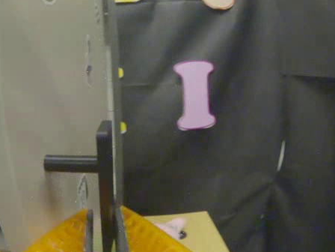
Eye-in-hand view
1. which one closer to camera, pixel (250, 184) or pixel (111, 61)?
pixel (111, 61)
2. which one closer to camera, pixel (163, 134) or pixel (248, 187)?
pixel (163, 134)
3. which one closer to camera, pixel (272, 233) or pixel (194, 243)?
pixel (194, 243)
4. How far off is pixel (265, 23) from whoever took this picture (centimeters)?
100.8 cm
